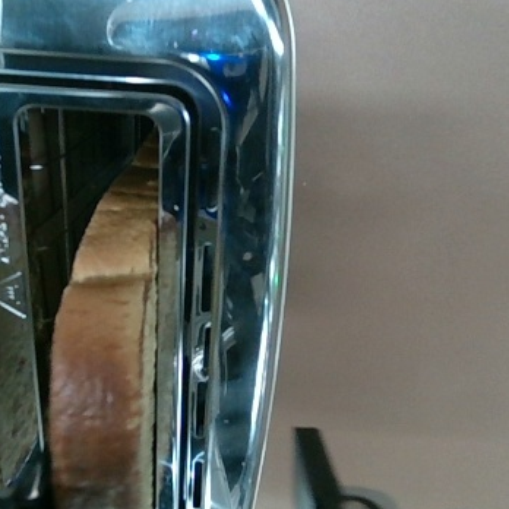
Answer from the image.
To aim directly at the toaster at pixel (19, 27), the end effector must shift, in its own camera frame, up.
To grasp the toaster at pixel (19, 27), the jaws have to slide left.
